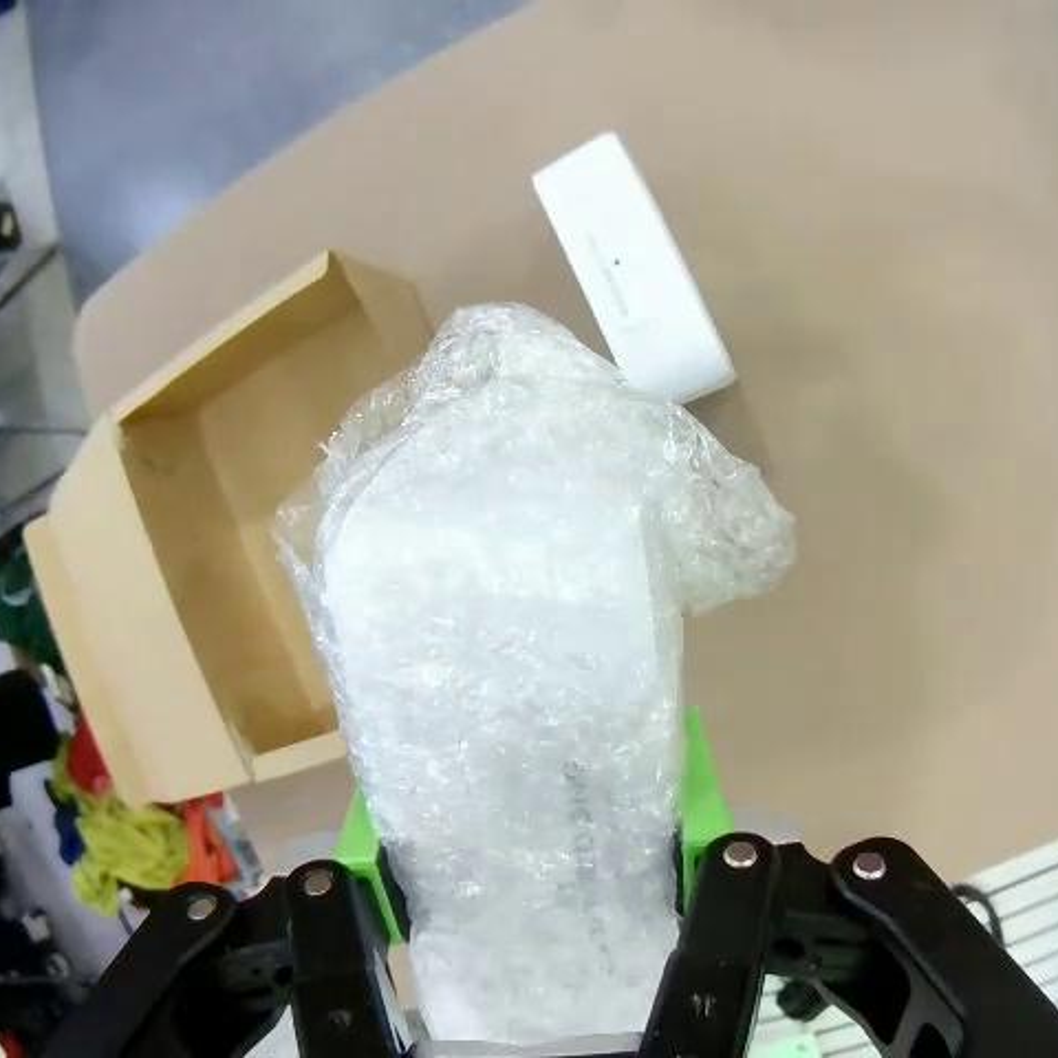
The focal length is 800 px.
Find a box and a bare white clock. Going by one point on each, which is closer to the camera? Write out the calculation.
Box: pixel (195, 563), depth ≈ 47.3 cm
Bare white clock: pixel (633, 265), depth ≈ 35.8 cm
Comparison: 35.8 < 47.3
Answer: bare white clock
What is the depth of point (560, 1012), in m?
0.130
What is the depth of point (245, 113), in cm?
151.1
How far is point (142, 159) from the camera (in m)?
1.606
